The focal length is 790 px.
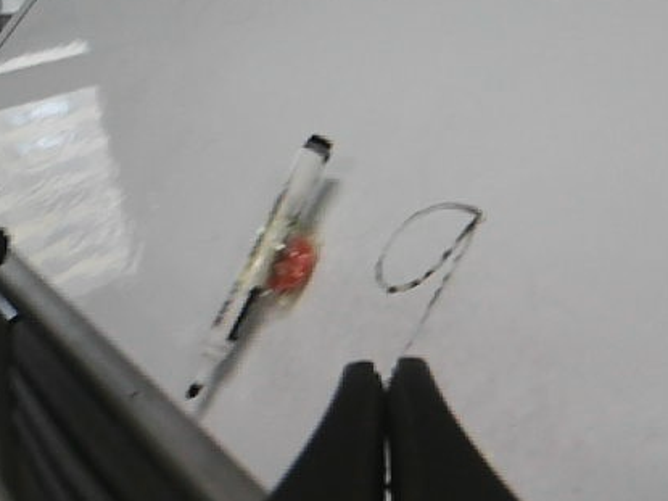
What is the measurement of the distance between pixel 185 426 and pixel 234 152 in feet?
0.55

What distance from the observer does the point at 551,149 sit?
33.3 cm

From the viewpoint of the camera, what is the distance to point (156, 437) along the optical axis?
0.41m

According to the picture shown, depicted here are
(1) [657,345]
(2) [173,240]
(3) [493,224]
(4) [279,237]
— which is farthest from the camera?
(2) [173,240]

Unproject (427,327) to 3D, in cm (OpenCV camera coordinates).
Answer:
(4.0, 3.3, 33.3)

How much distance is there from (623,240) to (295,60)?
0.26 metres

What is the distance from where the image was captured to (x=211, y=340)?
39.2 centimetres

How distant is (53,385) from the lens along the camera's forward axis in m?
0.56

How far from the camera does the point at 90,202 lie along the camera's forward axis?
1.836ft

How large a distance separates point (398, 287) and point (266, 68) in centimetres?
20.9

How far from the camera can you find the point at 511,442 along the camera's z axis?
0.945ft

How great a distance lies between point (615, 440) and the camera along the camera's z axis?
10.41 inches

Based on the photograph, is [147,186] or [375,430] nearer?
[375,430]

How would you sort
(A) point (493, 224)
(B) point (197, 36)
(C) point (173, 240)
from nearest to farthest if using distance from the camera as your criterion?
(A) point (493, 224) < (C) point (173, 240) < (B) point (197, 36)

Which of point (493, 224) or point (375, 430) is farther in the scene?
point (493, 224)

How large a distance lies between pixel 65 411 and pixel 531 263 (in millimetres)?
374

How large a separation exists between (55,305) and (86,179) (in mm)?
99

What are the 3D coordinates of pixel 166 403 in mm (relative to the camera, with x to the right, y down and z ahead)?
(-85, 78, 416)

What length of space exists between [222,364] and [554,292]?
17.6 cm

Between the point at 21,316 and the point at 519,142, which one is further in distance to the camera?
the point at 21,316

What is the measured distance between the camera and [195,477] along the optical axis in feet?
1.23

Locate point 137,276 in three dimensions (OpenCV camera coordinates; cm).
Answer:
(-11.7, 1.5, 48.4)

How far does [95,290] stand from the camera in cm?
50.8
